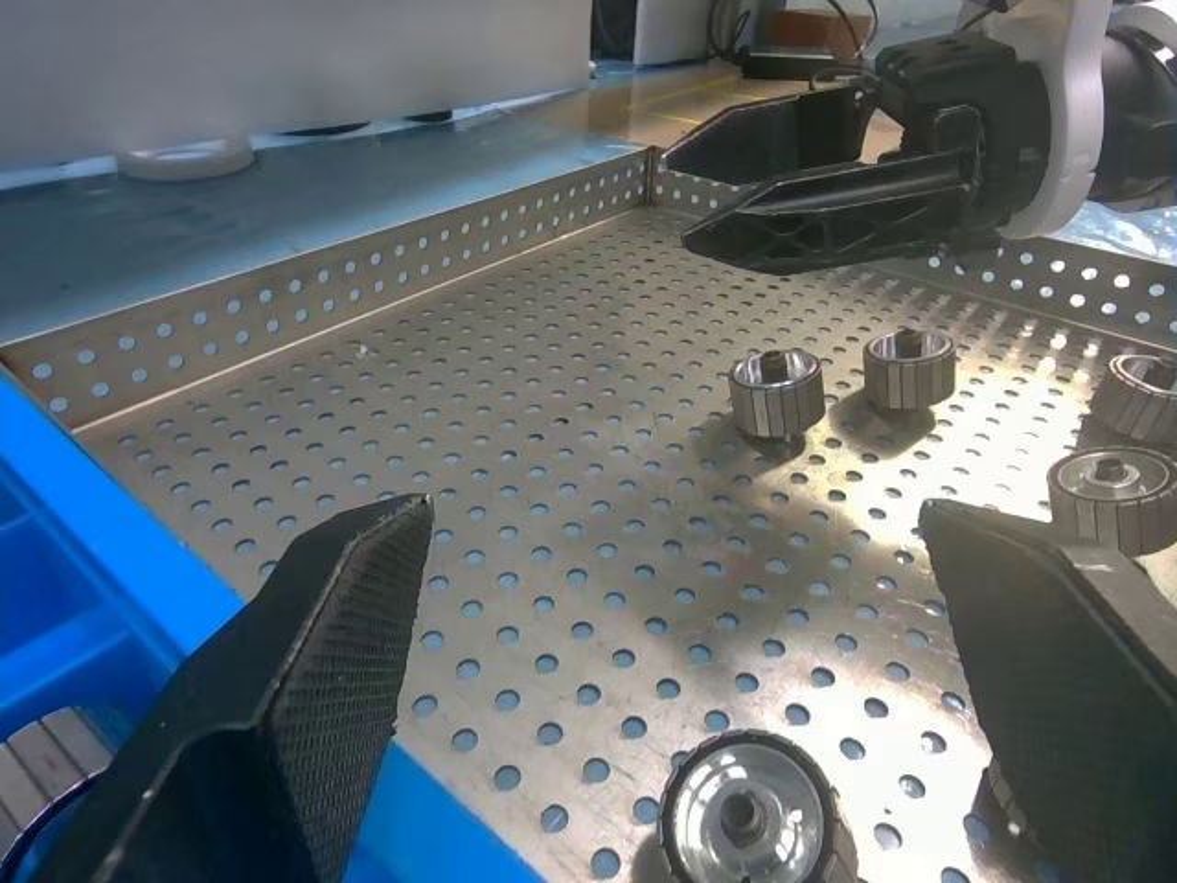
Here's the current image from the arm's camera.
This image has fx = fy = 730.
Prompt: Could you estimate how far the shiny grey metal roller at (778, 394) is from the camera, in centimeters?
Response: The depth is 27.4 cm.

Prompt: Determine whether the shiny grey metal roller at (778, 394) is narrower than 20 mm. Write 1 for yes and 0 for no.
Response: 0

